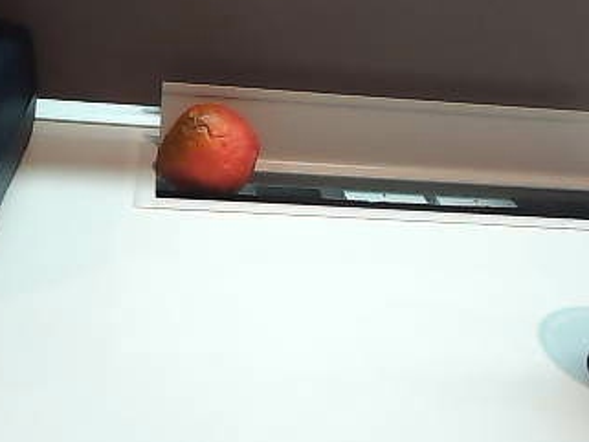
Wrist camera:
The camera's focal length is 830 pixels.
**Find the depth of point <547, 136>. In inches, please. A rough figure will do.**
27 inches

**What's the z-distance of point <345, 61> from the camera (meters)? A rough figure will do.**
0.68 meters

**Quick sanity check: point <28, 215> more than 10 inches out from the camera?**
yes

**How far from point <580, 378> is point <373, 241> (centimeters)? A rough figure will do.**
17 centimeters

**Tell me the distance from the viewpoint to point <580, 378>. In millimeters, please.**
444 millimeters

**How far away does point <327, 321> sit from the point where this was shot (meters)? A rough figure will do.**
0.46 meters

